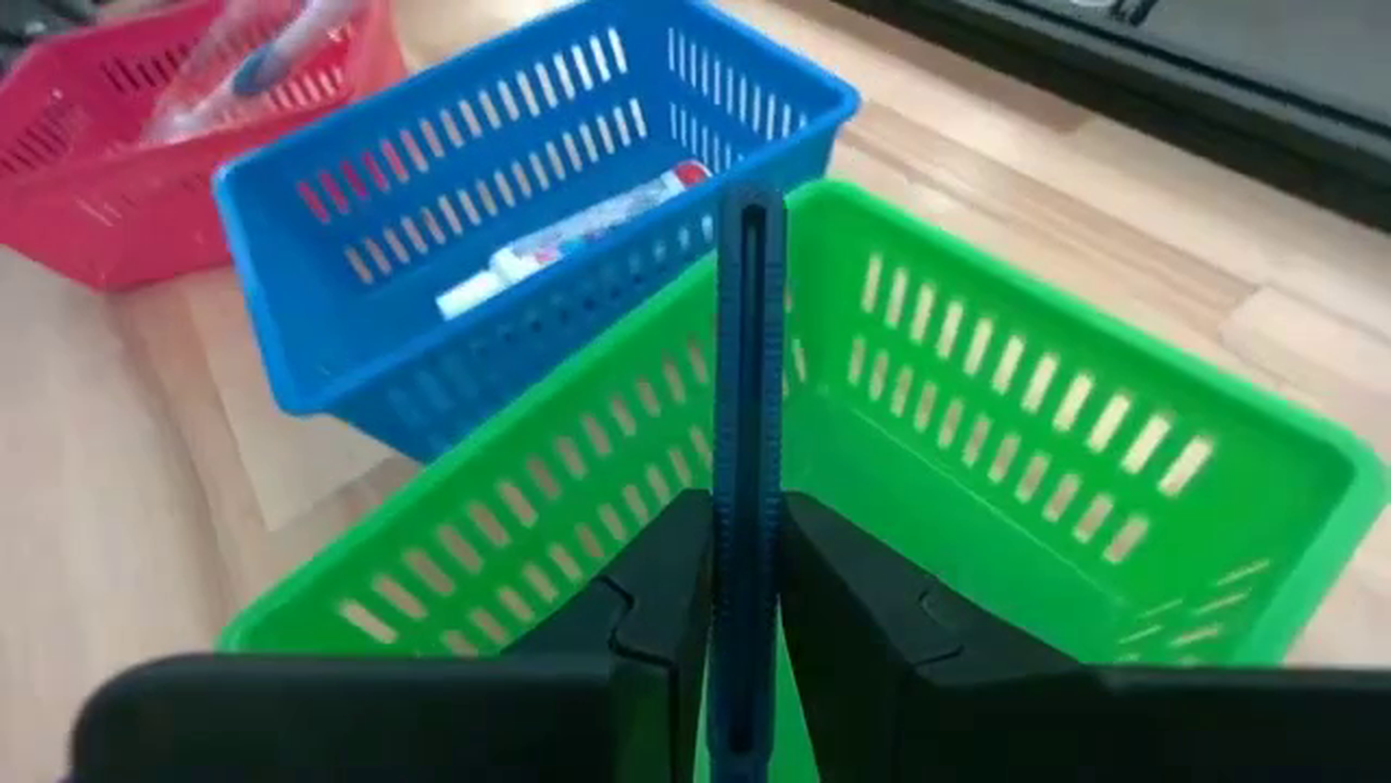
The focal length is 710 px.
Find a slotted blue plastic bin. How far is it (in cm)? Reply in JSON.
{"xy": [624, 88], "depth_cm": 25.0}
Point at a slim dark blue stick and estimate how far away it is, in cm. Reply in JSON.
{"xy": [750, 209], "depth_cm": 10.1}
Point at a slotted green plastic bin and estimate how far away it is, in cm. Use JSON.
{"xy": [1122, 496], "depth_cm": 13.7}
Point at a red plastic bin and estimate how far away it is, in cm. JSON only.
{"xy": [109, 214], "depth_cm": 24.3}
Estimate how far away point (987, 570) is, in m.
0.154
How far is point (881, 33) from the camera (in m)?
0.290
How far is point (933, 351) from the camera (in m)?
0.155
